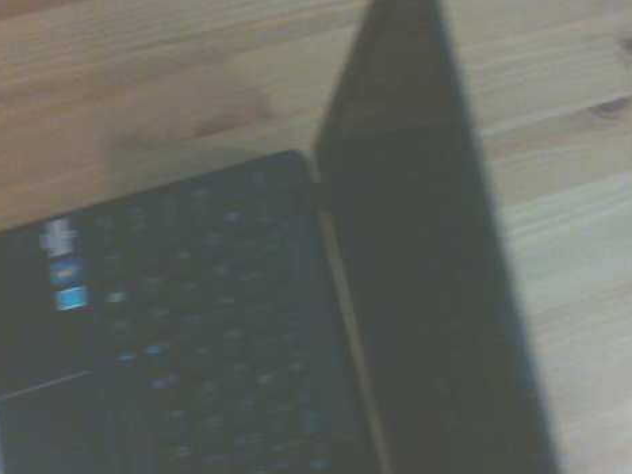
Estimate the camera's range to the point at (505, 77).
500 mm
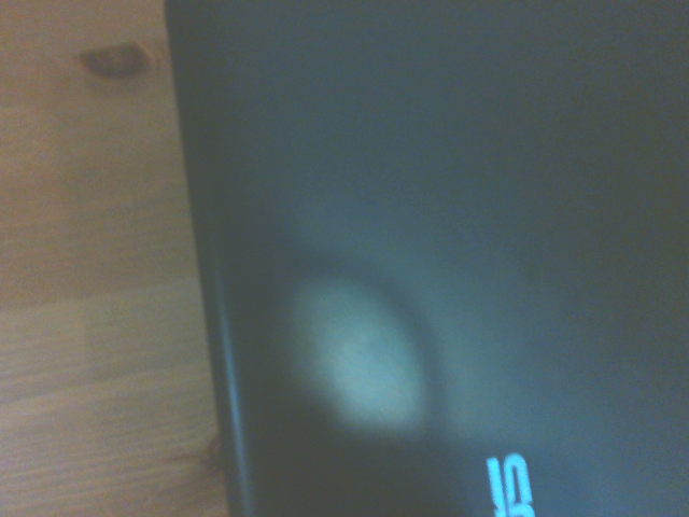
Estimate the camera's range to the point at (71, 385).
226 mm
